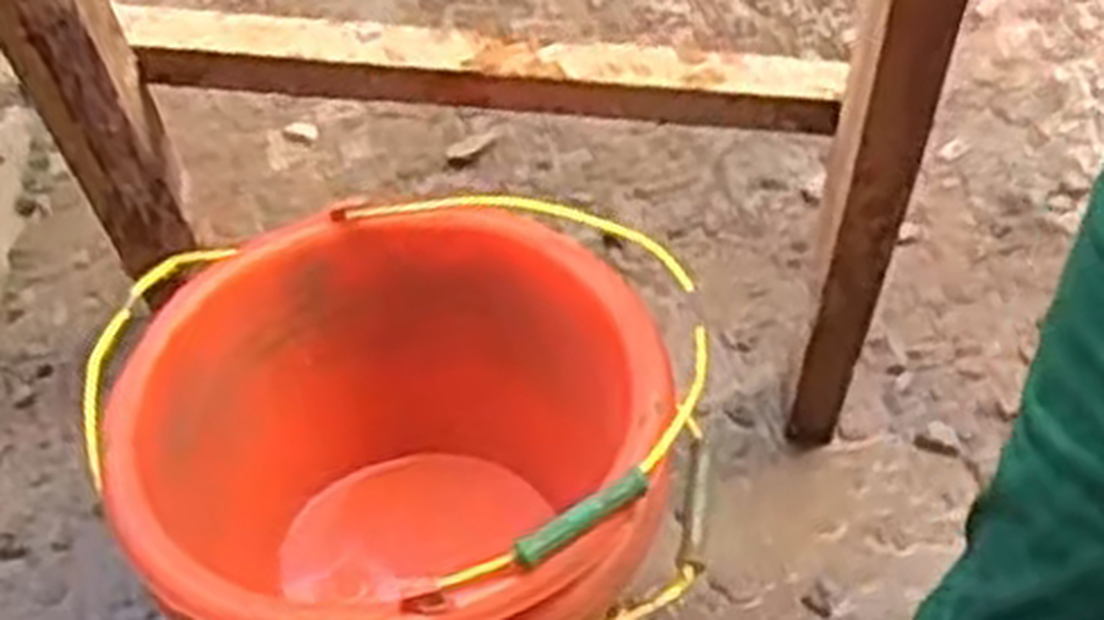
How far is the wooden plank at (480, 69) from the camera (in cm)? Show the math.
Opposite edges: (130, 45), (844, 99)
Real size ≈ 40.8 cm
Size in the image = √((844 - 130)² + (99 - 45)²) = 716 px
Focal length ≈ 1570 px
Depth = focal length · real size / size in the image = 1570 · 40.8 / 716 = 89.5 cm
